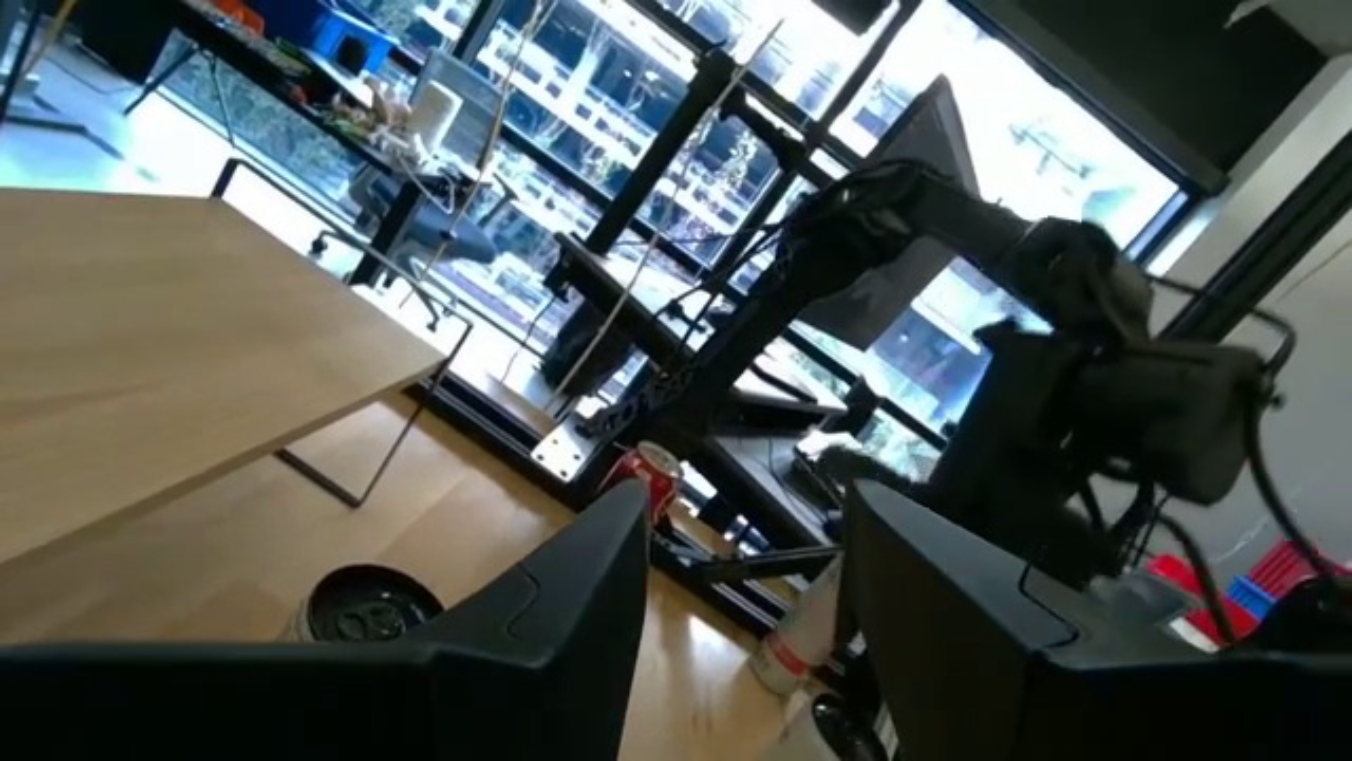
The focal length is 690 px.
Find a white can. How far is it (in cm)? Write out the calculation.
Position in the image: (795, 645)
Edges: (790, 611), (831, 647)
Apparent size = √((831 − 790)² + (647 − 611)²) = 55 px
Real size ≈ 5.1 cm
Distance = focal length × real size / apparent size = 690 × 5.1 / 55 = 64.0 cm
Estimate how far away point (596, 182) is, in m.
3.44
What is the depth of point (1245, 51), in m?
3.10
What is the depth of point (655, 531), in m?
0.75
